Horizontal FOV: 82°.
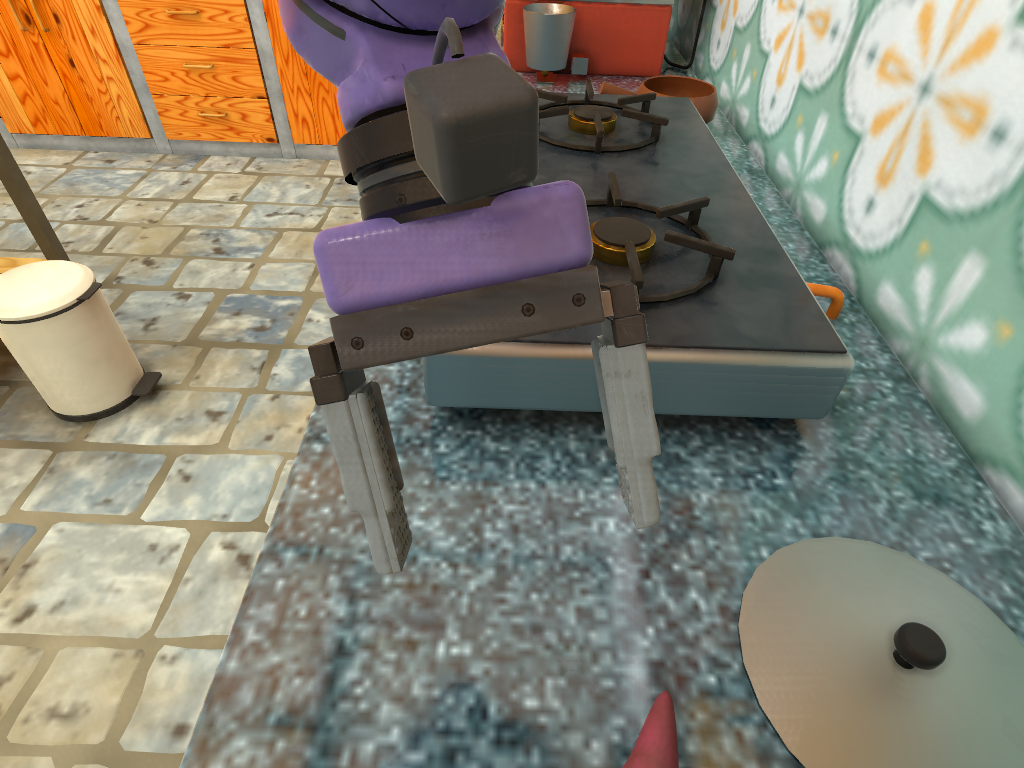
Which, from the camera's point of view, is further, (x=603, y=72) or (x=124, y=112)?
(x=124, y=112)

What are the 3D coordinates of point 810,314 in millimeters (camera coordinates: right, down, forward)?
(277, -64, 546)

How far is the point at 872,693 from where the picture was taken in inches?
14.98

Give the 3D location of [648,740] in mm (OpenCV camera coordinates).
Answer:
(78, 203, 334)

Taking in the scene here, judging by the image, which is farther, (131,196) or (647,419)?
(131,196)

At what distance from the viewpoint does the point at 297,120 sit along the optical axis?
2.816 metres

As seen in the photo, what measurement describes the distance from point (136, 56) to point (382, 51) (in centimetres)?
326.9

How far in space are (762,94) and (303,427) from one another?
4.397 feet

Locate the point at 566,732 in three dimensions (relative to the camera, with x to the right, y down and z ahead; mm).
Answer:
(35, 221, 373)

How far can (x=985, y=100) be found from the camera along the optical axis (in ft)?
1.827

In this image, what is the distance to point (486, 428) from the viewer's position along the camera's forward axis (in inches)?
22.14

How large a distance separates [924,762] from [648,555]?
0.202 meters

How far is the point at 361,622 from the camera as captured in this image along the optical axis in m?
0.421

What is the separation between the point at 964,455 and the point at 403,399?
0.540 meters

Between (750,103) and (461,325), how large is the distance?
114.8cm

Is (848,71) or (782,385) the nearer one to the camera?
(782,385)

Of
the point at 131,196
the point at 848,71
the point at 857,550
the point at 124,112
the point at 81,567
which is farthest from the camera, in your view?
the point at 124,112

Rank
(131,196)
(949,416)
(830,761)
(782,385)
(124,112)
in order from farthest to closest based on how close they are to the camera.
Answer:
1. (124,112)
2. (131,196)
3. (949,416)
4. (782,385)
5. (830,761)

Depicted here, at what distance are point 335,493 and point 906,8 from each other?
0.819 m

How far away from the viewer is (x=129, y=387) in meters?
1.655

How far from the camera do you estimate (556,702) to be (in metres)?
0.386

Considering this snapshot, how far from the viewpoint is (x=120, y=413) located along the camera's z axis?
1.646 metres

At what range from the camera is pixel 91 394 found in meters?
1.575
